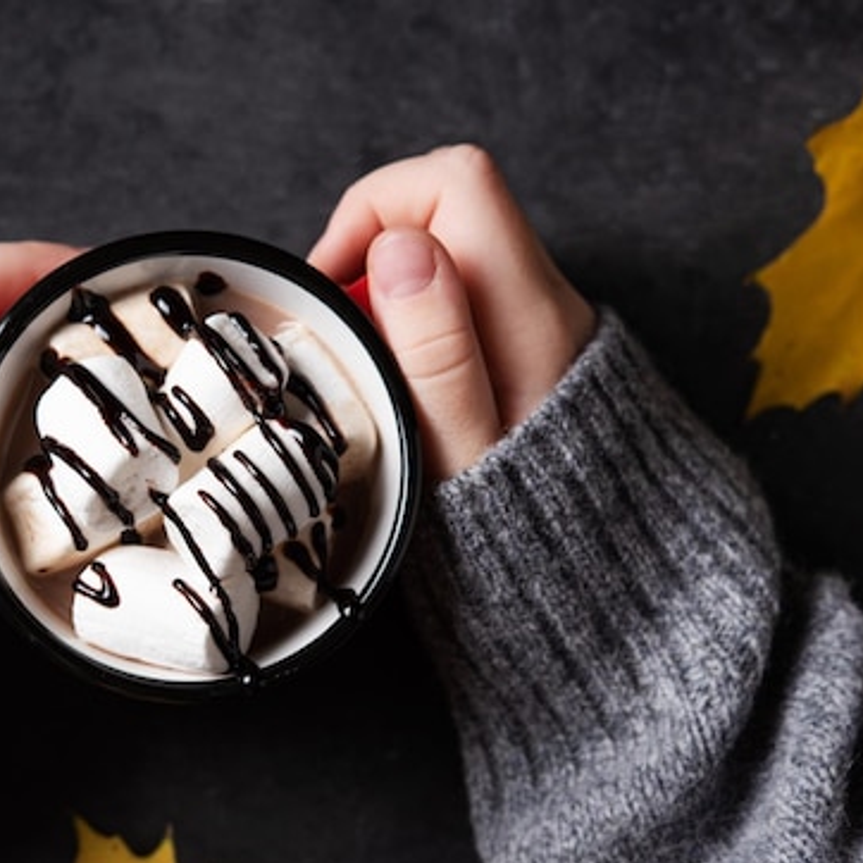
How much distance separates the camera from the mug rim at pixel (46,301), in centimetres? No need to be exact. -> 40 cm
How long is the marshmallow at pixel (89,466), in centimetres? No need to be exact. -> 4 cm
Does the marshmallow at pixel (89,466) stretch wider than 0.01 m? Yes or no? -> yes
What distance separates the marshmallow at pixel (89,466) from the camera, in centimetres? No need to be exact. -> 39 cm
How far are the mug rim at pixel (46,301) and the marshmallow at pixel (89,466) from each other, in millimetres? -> 31 mm
